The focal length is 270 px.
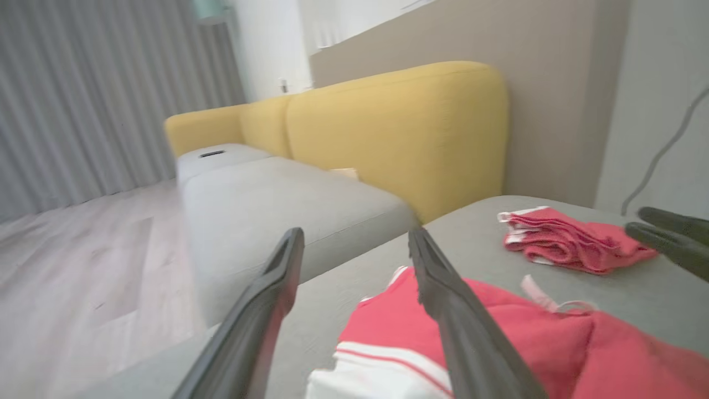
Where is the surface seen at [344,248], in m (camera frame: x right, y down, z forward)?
(-0.023, 0.088, 0.644)

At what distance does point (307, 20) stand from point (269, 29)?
0.604 m

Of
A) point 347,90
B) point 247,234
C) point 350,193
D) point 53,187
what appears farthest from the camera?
point 53,187

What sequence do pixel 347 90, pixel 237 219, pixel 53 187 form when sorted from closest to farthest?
1. pixel 237 219
2. pixel 347 90
3. pixel 53 187

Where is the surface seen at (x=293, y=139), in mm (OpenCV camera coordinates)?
(-337, -401, 1503)

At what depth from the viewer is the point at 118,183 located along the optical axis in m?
2.838

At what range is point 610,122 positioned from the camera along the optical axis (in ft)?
2.569

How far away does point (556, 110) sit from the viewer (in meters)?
0.700

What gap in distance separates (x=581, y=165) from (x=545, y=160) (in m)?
0.091

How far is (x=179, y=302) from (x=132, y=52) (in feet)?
9.862

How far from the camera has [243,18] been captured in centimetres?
246.7

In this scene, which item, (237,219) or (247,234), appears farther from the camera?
(237,219)

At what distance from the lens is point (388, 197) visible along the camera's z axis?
79.4 cm

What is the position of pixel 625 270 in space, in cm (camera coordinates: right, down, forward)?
(35.1, 7.7, 33.7)

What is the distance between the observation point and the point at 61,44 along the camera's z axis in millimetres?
2321

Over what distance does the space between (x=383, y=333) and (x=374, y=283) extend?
0.129 meters

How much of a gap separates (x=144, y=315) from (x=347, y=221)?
86.9 centimetres

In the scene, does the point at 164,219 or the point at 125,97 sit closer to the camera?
the point at 164,219

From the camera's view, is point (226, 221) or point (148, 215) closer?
point (226, 221)

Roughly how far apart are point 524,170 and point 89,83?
12.187 ft

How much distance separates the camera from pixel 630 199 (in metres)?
0.808

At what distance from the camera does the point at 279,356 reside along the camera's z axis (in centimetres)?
28.9

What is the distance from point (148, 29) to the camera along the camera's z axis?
8.691 feet
